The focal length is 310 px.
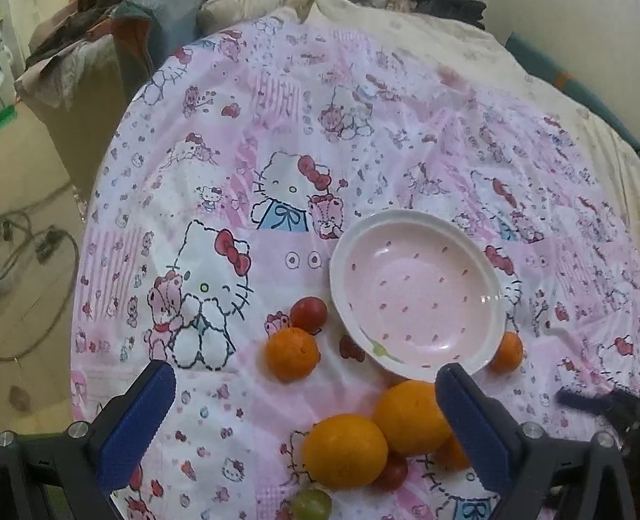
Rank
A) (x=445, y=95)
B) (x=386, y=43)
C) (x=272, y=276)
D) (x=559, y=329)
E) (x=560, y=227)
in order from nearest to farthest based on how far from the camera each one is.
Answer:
1. (x=272, y=276)
2. (x=559, y=329)
3. (x=560, y=227)
4. (x=445, y=95)
5. (x=386, y=43)

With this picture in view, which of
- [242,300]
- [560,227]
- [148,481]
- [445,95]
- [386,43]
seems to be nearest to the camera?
[148,481]

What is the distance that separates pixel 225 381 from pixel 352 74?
0.574 meters

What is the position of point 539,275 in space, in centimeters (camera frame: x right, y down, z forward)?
(31.5, 1.7, 35.9)

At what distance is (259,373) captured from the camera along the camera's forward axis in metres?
0.232

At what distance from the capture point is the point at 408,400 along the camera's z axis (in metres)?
0.210

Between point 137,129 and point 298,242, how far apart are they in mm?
256

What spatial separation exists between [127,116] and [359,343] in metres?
0.378

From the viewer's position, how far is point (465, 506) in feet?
0.596

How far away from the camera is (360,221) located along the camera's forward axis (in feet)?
1.074

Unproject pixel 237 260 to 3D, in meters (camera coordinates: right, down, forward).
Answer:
(-0.076, 0.001, 0.277)

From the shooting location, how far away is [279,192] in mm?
340

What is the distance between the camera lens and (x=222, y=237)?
28.0cm

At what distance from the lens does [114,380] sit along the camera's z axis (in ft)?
0.677

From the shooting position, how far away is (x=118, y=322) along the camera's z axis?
238mm

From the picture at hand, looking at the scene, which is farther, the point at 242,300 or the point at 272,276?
the point at 272,276

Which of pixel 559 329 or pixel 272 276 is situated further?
pixel 559 329

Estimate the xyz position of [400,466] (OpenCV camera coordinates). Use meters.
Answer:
(0.066, 0.161, 0.196)

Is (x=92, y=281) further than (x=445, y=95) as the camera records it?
No

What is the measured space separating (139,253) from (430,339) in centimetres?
30.7

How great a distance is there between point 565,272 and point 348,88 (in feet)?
1.533

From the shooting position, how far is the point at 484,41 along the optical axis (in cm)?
92.4

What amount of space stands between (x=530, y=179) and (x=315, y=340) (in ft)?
1.651
